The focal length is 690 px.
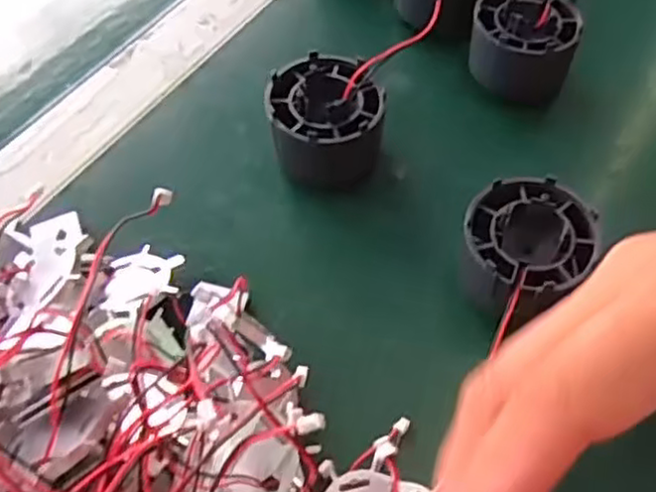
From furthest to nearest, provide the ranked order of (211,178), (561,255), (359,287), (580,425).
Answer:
1. (211,178)
2. (359,287)
3. (561,255)
4. (580,425)

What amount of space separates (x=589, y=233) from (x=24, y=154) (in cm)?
25.8

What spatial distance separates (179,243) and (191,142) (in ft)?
0.202

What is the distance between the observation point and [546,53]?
1.037 feet

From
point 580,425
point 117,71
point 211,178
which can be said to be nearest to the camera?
point 580,425

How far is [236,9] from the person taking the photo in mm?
392

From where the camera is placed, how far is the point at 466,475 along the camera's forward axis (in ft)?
0.444

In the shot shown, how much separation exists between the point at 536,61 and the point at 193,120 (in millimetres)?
170

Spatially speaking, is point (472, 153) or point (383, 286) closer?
point (383, 286)

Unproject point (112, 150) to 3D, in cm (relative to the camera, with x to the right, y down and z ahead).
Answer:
(-10.2, -4.6, 34.0)

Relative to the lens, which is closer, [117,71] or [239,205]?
[239,205]

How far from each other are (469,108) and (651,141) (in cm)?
35.9

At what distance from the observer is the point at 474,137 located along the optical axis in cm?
34.6

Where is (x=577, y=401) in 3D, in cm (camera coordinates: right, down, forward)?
(4.6, 2.9, 12.6)

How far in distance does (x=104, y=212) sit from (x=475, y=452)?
228mm

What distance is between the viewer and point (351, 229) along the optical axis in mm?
310

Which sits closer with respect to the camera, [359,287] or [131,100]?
[359,287]

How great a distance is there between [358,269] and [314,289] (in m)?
0.021

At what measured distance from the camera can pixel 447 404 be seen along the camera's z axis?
26.3 cm

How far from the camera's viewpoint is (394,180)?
326 millimetres

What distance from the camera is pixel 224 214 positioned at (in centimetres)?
31.7

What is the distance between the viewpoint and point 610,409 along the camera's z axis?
126 mm

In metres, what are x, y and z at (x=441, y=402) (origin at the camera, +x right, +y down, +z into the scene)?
(0.043, 0.060, 0.264)
